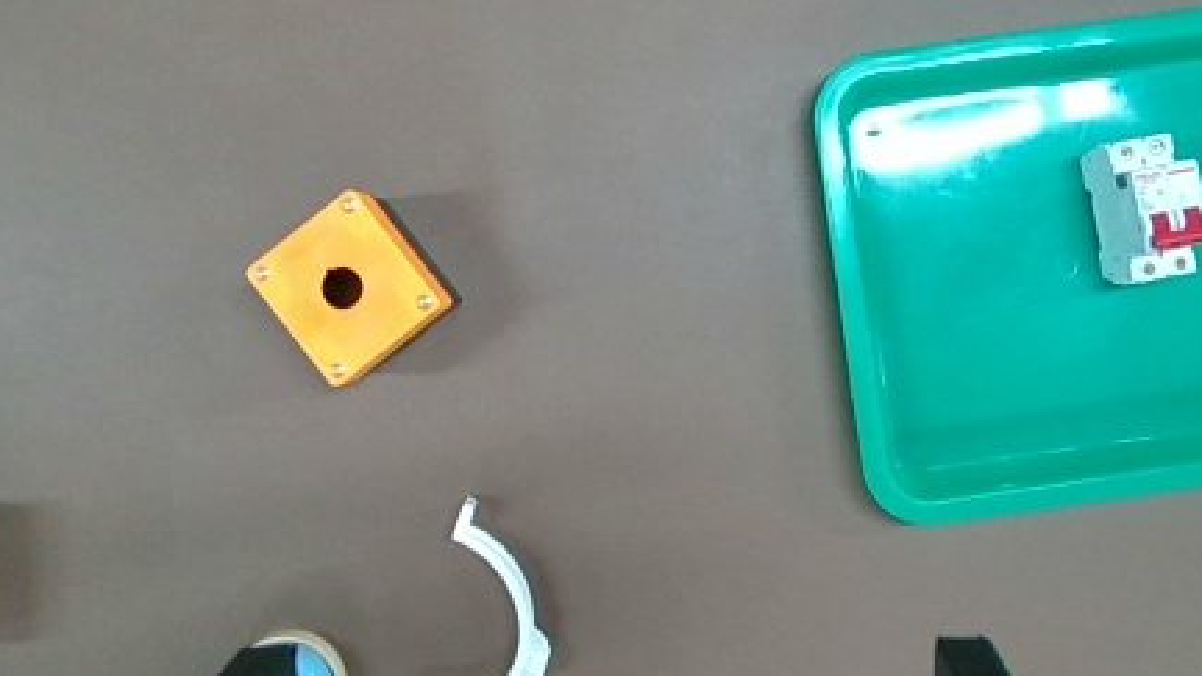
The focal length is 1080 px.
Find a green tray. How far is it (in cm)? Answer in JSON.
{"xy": [1019, 382], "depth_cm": 62.2}
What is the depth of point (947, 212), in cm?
62.3
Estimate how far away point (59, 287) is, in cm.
62.0
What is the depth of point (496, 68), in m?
0.62
